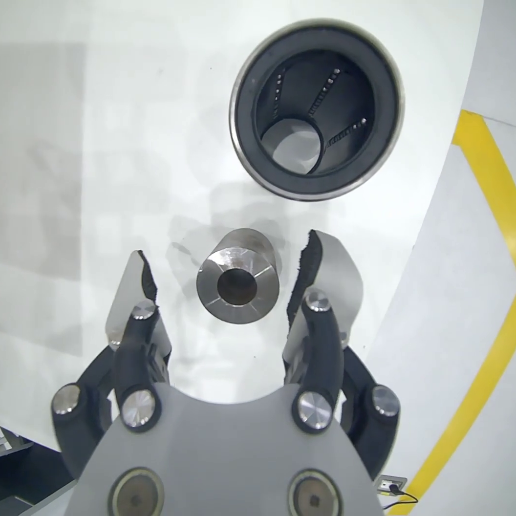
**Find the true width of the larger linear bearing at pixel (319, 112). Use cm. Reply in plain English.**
A gripper closing on the larger linear bearing at pixel (319, 112) needs an opening of about 4.9 cm.

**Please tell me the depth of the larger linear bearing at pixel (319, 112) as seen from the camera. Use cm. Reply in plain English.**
The depth of the larger linear bearing at pixel (319, 112) is 10.1 cm.

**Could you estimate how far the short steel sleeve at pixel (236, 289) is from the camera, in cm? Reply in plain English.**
The short steel sleeve at pixel (236, 289) sits 10.6 cm from the camera.

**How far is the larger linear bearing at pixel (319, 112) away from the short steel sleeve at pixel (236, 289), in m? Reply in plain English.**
The larger linear bearing at pixel (319, 112) and the short steel sleeve at pixel (236, 289) sit about 0.088 m from each other.

